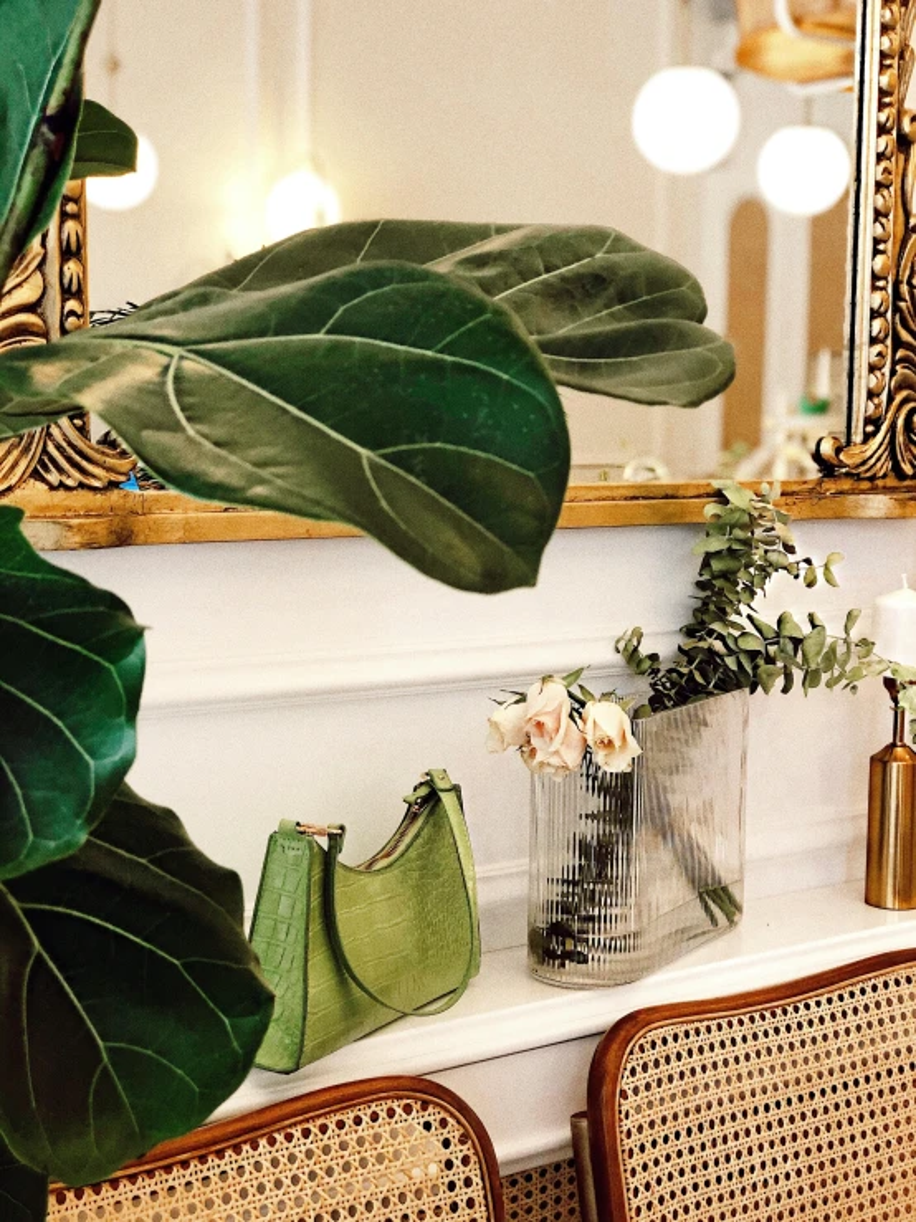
The distance between the lens and the clear glass vase at 640,850 is 4.6 feet.
The depth of the eucalyptus sprig at 736,620 is 5.2 feet.
In camera coordinates, the textured leather bag at 364,928 has a depth of 4.2 feet.
